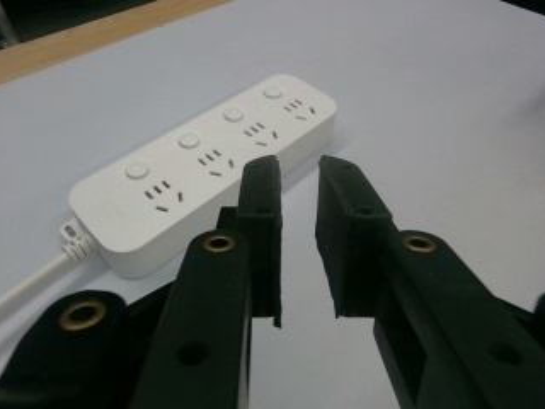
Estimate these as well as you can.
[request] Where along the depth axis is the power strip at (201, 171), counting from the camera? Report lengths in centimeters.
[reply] approx. 24.4 cm
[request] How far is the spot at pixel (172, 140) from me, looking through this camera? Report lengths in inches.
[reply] approx. 10.3 in
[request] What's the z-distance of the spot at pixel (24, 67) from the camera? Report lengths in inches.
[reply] approx. 15.2 in
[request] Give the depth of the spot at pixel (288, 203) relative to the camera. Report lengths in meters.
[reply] approx. 0.269 m
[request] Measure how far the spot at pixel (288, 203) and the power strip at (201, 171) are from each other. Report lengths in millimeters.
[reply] approx. 67 mm
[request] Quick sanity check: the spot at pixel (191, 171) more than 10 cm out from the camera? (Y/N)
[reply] Y
